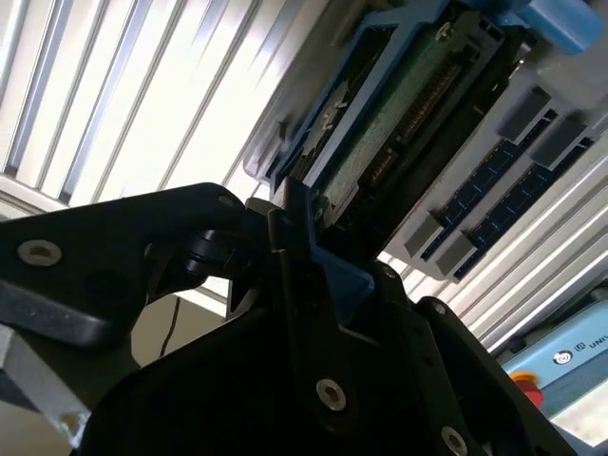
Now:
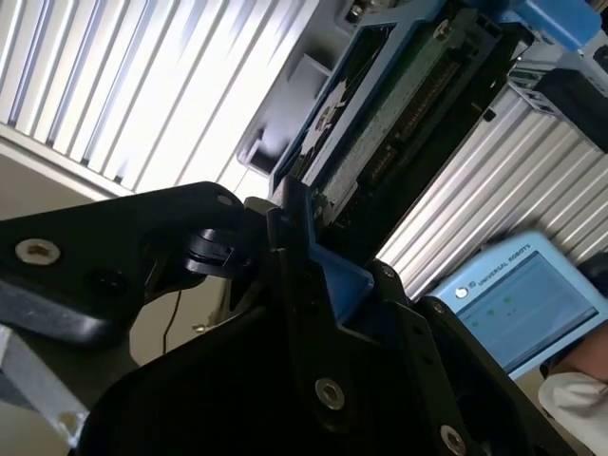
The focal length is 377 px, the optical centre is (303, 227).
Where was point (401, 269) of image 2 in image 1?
[474, 320]
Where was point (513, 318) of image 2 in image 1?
out of view
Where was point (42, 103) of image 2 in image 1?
out of view
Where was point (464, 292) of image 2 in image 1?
[566, 356]
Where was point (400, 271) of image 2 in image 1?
[472, 323]
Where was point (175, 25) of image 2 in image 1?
out of view
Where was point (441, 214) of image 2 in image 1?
[541, 247]
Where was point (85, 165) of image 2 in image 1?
[13, 177]
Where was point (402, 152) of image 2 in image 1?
moved
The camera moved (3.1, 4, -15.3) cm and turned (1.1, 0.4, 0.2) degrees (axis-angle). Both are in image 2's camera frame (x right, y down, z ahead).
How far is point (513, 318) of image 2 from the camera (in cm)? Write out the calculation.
In image 1: out of view, so can't triangulate
Depth by eye ≈ 52.9 cm
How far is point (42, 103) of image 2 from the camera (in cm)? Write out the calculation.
In image 1: out of view, so can't triangulate
Depth by eye ≈ 40.3 cm
